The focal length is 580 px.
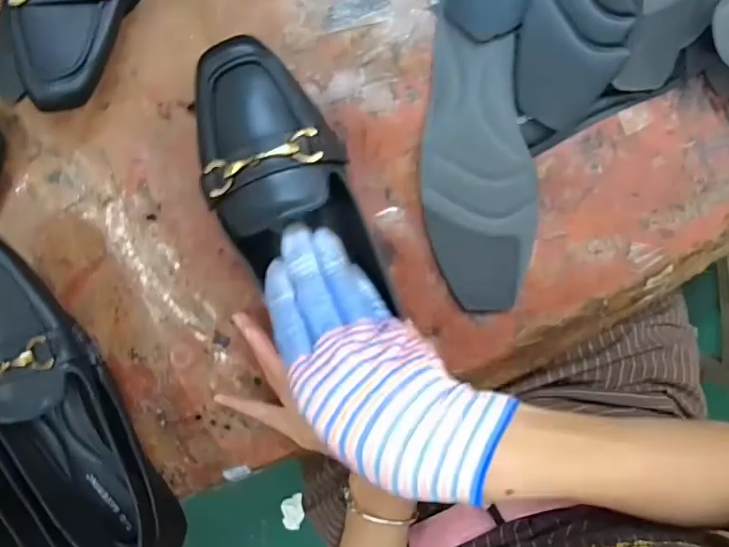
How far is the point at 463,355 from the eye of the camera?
393 millimetres

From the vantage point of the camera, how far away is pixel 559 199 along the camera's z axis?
0.378 meters

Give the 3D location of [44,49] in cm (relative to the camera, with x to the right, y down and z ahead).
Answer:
(-20.9, -13.6, 30.9)

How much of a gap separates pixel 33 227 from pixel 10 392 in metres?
0.128

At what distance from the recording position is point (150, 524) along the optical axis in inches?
13.72

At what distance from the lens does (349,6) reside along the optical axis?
14.20 inches

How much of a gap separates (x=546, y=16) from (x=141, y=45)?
27.5 centimetres

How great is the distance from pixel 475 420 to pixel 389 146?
19.0 cm

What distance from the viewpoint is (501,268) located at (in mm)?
379

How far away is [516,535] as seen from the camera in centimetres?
35.8

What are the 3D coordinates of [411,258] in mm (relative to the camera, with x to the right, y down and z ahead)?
(31, -10, 382)

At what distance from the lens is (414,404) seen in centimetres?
27.4

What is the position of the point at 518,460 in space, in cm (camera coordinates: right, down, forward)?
(7.0, 8.9, 25.5)

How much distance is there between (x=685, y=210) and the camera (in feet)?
1.222

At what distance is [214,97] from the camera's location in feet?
1.075
